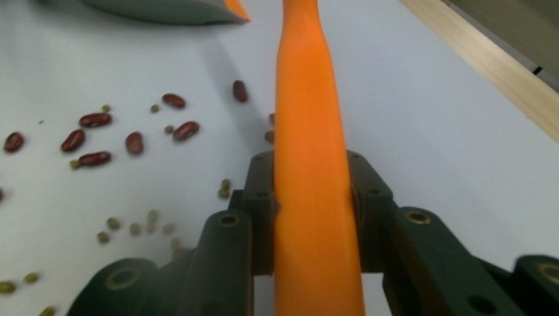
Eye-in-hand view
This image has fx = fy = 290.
The estimated depth of the surface at x=524, y=183 from the camera is 178 mm.
The surface at x=191, y=103 sits 179 mm from the camera.
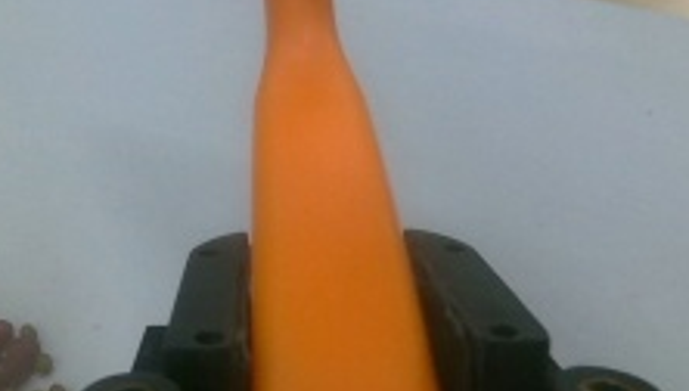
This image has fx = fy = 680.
The estimated depth of the surface at x=107, y=218 from the camera is 198 mm.
The surface at x=94, y=72 sits 262 mm from the camera.
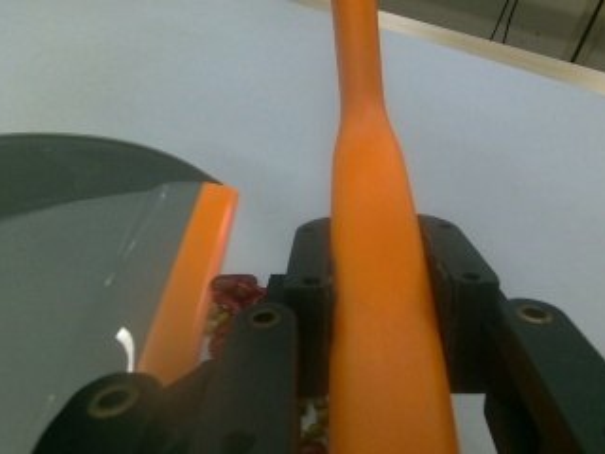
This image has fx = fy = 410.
The estimated depth of the surface at x=449, y=142 from the camera is 239 mm.
The surface at x=87, y=296 sits 165 mm from the camera.
